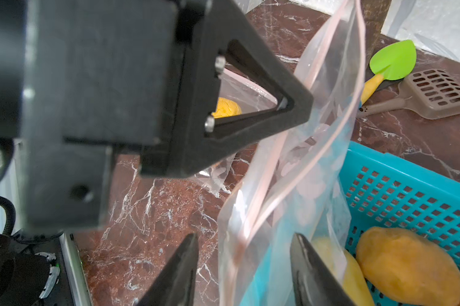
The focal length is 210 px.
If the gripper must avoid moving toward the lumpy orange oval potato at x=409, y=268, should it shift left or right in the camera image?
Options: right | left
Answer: left
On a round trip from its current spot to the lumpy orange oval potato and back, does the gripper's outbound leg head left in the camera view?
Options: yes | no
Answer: no
